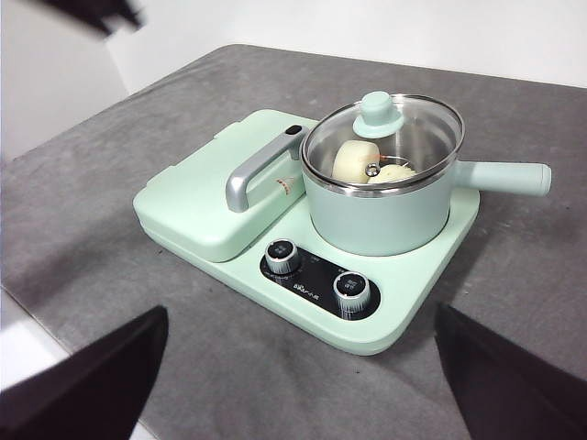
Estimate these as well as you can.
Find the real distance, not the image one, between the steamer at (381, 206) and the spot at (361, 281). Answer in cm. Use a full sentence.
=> From the steamer at (381, 206) to the spot at (361, 281) it is 7.0 centimeters.
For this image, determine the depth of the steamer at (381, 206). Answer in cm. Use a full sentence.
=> The camera is separated from the steamer at (381, 206) by 37.1 centimeters.
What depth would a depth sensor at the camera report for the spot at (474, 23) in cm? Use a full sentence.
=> The spot at (474, 23) appears at a camera distance of 73.4 centimeters.
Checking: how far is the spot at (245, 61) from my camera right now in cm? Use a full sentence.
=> Measured from the camera, the spot at (245, 61) is 100.9 centimeters away.
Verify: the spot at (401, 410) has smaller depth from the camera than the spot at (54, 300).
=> Yes.
